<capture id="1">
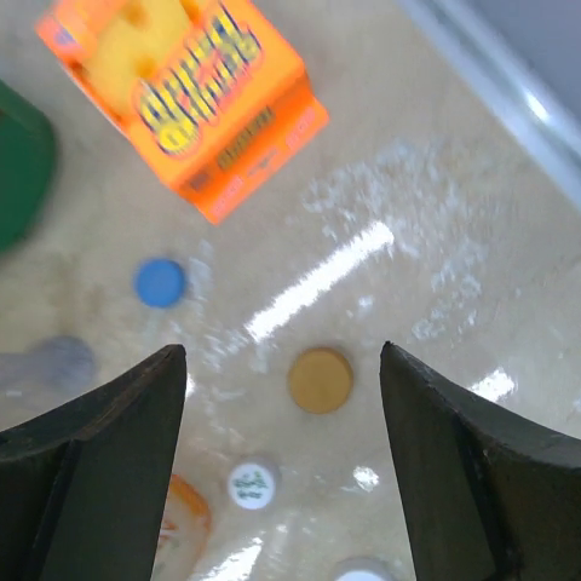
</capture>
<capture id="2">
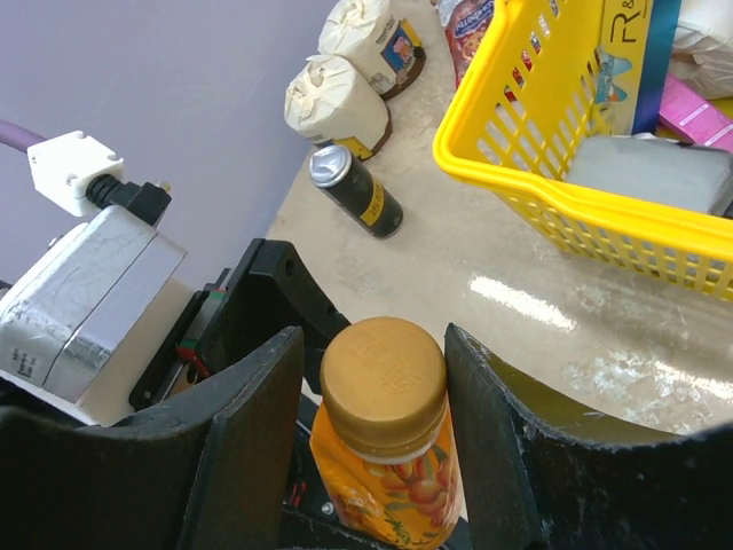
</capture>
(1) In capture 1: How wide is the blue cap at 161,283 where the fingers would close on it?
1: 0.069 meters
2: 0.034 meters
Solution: 2
